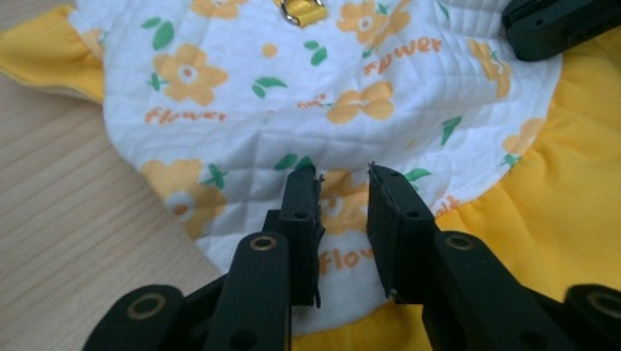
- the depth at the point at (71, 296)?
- 114 millimetres
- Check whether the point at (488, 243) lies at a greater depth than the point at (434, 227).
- yes
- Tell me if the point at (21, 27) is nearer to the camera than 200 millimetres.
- yes
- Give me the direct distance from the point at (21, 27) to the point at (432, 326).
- 194 millimetres
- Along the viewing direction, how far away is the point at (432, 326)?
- 72 millimetres
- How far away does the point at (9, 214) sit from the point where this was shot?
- 126 millimetres
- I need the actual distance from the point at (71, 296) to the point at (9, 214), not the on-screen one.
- 45 millimetres
